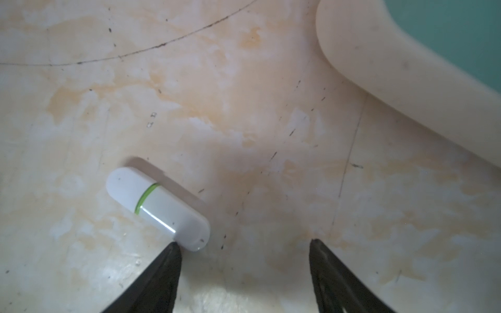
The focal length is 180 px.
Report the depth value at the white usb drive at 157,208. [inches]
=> 4 in
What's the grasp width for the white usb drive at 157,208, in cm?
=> 2 cm
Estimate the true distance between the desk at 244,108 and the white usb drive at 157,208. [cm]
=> 7 cm
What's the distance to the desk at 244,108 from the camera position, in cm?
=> 10 cm
